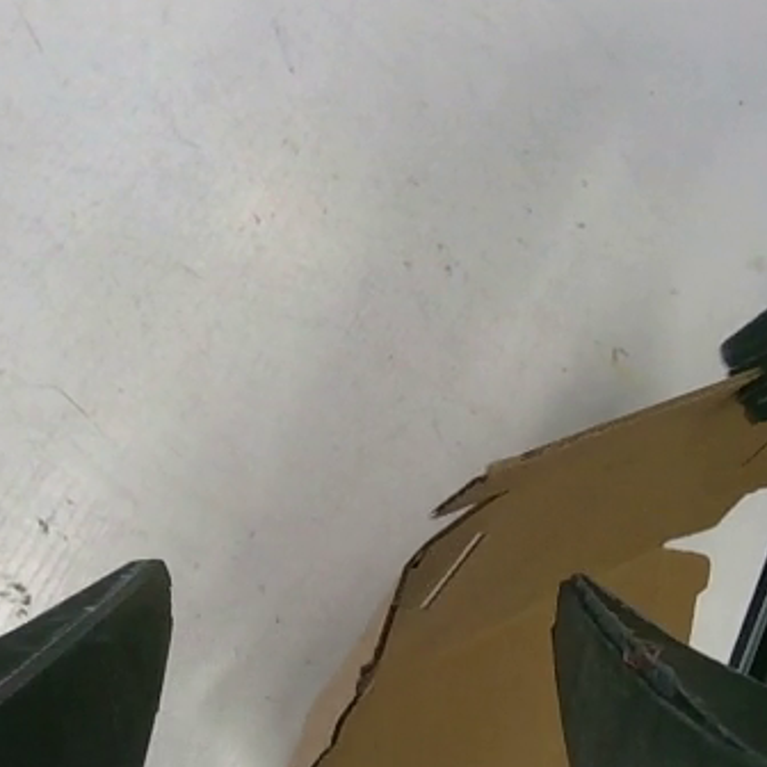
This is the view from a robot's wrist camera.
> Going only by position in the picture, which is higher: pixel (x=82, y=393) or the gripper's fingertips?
pixel (x=82, y=393)
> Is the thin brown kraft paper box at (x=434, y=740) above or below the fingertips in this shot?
below
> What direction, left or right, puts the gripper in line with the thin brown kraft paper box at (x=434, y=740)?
right
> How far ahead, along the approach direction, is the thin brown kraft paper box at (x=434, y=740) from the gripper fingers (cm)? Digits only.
4.6
